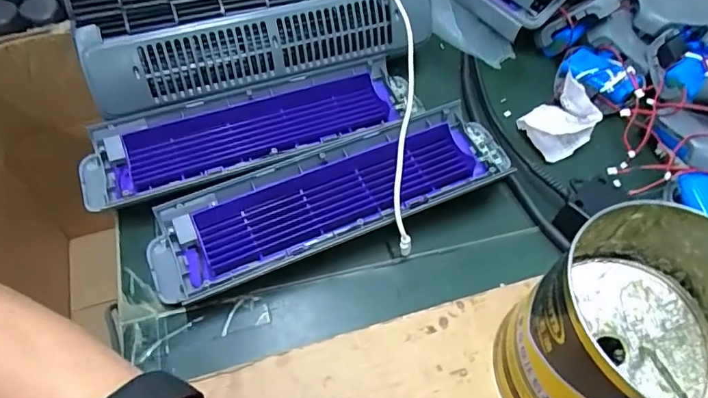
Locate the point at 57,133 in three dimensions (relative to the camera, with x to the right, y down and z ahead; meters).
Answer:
(-0.483, -0.107, 0.832)

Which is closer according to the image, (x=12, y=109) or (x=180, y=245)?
(x=180, y=245)

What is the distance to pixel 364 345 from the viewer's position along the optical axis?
35.8 centimetres

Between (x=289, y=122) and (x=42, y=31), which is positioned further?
(x=42, y=31)

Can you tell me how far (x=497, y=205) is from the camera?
1.434 feet

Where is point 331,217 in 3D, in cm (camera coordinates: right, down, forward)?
(-1.8, 1.5, 40.0)

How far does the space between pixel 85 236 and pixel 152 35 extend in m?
0.798

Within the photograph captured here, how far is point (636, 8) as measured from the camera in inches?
20.83

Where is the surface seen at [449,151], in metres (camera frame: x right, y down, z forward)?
(0.079, -0.040, 0.430)

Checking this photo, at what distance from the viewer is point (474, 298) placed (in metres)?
0.383

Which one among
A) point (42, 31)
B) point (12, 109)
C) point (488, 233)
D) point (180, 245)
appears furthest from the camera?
point (12, 109)

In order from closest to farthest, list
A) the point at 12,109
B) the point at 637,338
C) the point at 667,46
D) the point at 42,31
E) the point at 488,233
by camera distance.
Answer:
1. the point at 637,338
2. the point at 488,233
3. the point at 667,46
4. the point at 42,31
5. the point at 12,109

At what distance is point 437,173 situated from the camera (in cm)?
42.6

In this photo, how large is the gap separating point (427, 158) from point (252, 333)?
7.73 inches

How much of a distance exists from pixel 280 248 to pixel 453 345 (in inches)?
5.61

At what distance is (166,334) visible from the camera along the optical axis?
357 mm

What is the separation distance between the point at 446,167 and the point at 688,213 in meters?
0.176

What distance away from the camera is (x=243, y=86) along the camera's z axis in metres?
0.441

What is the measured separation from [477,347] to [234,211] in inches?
7.99

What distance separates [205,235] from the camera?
1.253ft

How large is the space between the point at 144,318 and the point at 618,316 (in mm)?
315

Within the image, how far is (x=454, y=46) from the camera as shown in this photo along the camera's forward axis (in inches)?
20.16

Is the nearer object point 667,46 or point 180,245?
point 180,245
